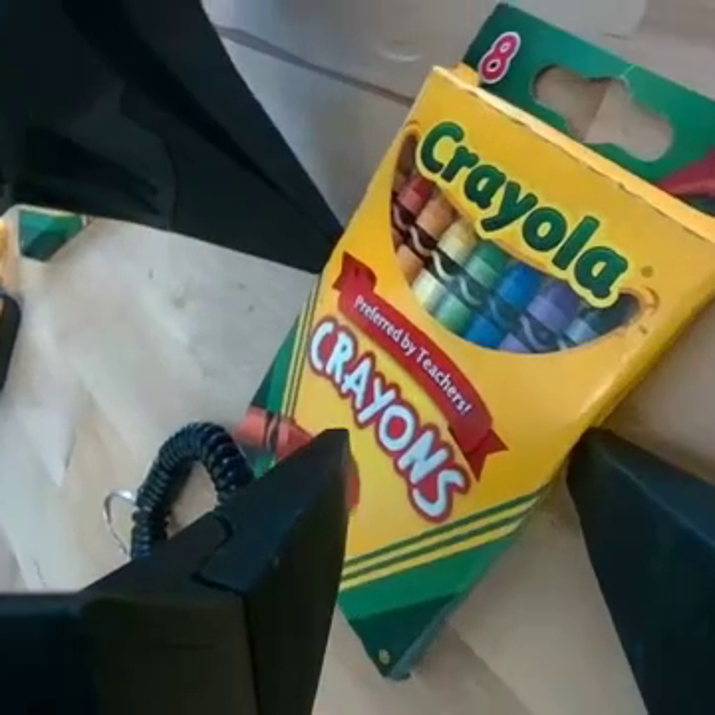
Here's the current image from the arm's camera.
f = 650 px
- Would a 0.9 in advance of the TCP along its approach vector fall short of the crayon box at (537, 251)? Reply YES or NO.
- NO
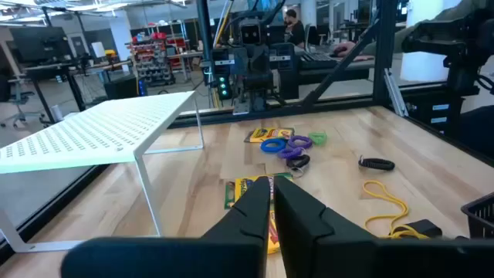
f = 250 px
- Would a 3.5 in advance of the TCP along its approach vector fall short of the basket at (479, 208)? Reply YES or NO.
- YES
